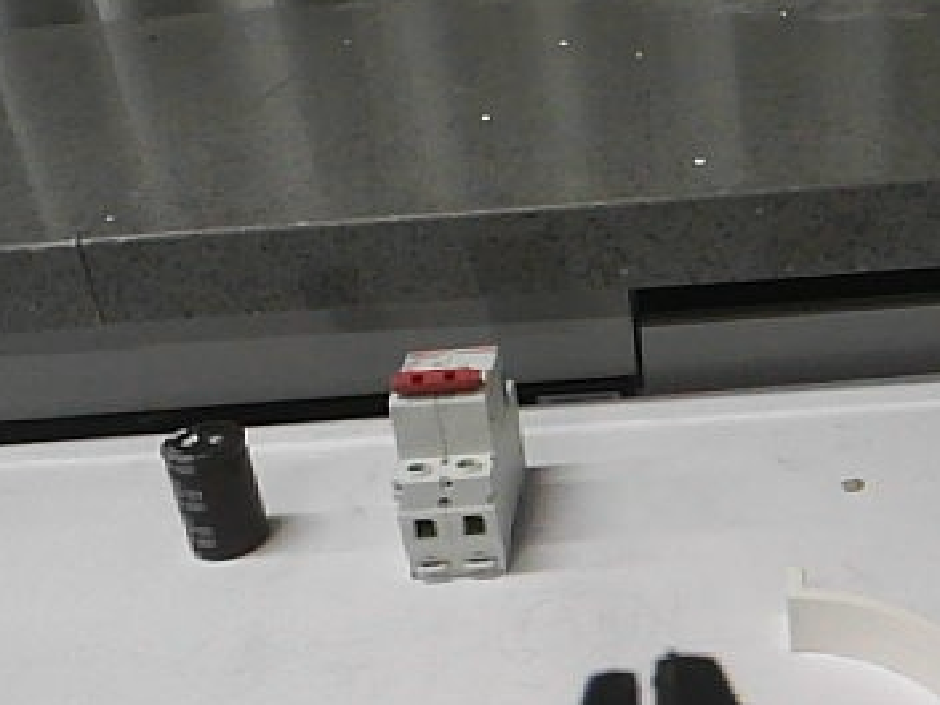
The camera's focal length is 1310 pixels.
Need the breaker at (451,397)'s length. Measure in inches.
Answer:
Measured end to end, the breaker at (451,397) is approximately 3.3 in.
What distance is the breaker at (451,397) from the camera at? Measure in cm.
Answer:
The distance from the camera to the breaker at (451,397) is 46.2 cm.
